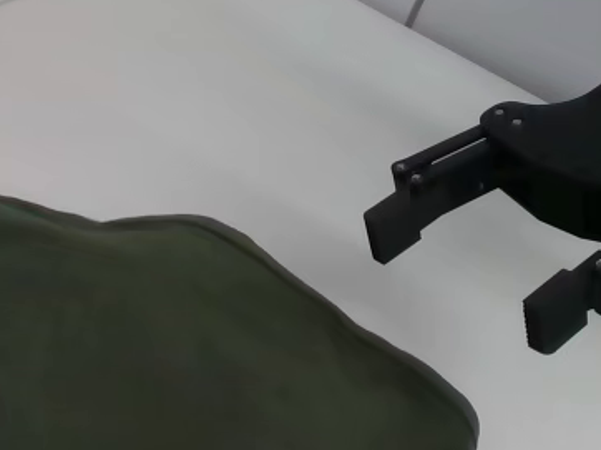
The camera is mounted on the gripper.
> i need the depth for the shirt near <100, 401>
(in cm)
37.9 cm
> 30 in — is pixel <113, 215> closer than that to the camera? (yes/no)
yes
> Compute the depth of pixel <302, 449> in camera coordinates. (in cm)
39.2 cm
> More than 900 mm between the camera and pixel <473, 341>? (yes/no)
no
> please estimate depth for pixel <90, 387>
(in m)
0.382 m
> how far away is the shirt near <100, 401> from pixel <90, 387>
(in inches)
0.3 in
